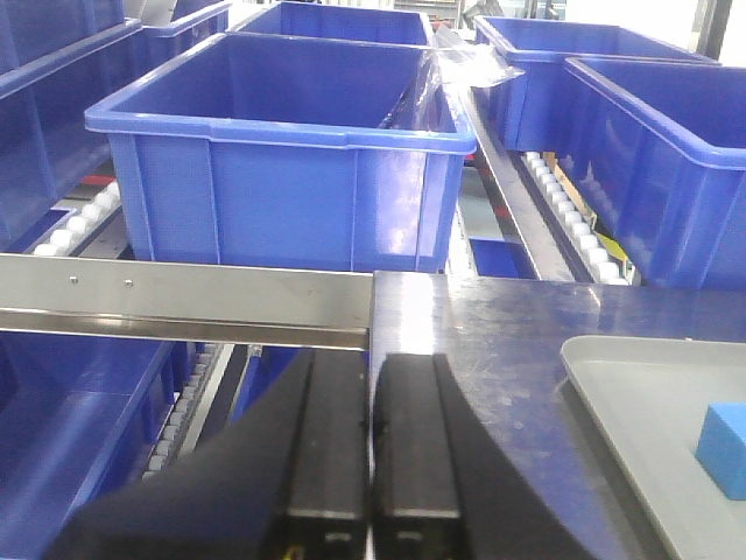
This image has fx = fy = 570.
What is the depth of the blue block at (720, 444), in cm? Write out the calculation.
Real size: about 4.3 cm
Opposite edges: (720, 403), (720, 488)
Size in pixels = 488 - 403 = 85 px
Depth = focal length * real size / size in pixels = 570 * 4.3 / 85 = 28.8 cm
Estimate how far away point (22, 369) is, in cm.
114.0
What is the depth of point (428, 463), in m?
0.083
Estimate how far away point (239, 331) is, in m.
0.610
